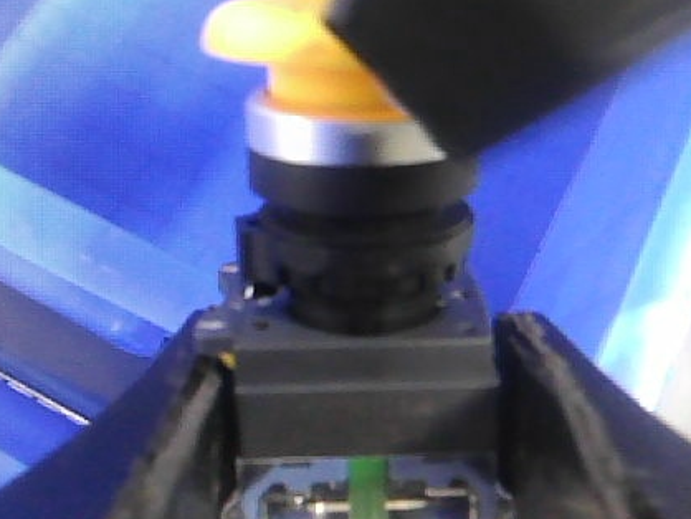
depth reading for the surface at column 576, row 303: 23.1 cm
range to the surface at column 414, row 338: 10.3 cm
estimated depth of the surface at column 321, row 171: 9.7 cm
